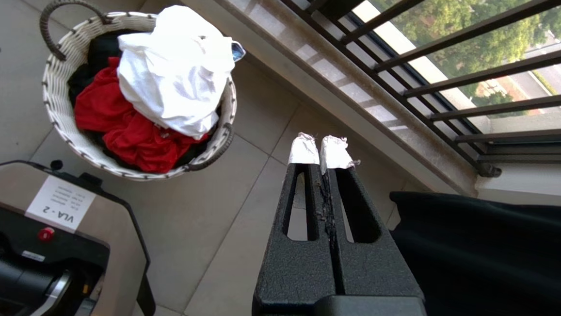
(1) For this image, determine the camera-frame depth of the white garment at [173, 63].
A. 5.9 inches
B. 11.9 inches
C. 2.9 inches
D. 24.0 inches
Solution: D.
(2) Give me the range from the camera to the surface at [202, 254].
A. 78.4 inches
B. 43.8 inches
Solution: B.
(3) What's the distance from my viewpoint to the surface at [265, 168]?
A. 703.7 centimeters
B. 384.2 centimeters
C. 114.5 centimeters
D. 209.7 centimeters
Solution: C.
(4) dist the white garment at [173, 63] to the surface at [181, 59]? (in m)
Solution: 0.018 meters
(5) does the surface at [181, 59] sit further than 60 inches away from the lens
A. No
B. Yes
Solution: A.
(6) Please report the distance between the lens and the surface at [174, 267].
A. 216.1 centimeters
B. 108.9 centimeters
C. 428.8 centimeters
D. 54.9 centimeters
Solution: B.
